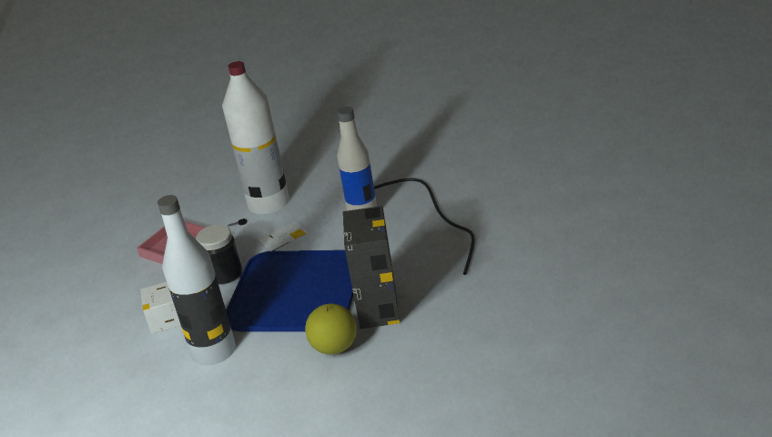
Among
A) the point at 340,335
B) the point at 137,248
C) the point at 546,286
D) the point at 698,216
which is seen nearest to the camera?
the point at 340,335

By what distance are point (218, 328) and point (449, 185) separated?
0.61 meters

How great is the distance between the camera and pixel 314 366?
1518mm

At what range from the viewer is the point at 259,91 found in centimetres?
180.2

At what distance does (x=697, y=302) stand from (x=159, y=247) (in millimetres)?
1008

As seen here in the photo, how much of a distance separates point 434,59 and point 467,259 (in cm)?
86.6

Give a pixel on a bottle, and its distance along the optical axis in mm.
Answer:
(254,143), 1822 mm

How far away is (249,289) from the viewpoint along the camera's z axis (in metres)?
1.70

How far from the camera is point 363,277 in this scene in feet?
4.98

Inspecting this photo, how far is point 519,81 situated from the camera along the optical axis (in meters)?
2.25

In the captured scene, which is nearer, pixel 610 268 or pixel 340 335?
pixel 340 335

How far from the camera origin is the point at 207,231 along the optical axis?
1713 mm

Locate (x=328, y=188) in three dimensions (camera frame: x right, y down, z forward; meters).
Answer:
(-0.120, -0.063, 1.964)

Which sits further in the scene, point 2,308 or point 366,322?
point 2,308

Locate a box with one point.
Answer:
(158, 308)

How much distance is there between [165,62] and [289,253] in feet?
3.53

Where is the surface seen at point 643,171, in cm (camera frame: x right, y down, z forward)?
(50.8, -9.3, 186.3)

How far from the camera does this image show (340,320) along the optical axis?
4.913 feet

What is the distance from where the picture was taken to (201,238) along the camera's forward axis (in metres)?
1.70
